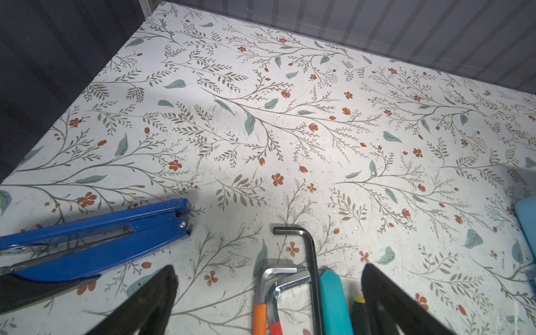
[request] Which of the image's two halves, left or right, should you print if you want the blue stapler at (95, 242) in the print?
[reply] left
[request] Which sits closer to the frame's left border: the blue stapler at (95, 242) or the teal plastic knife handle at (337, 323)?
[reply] the blue stapler
